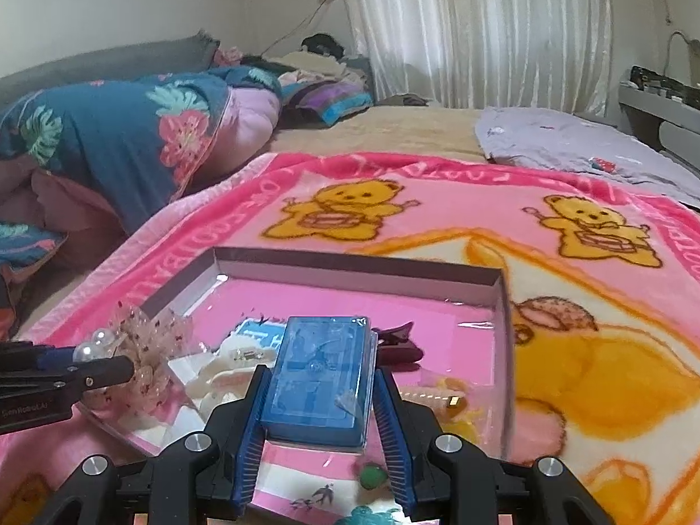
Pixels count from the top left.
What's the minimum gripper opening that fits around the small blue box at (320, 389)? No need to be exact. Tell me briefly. About 3 cm across.
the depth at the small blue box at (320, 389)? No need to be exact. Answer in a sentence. Its depth is about 10 cm.
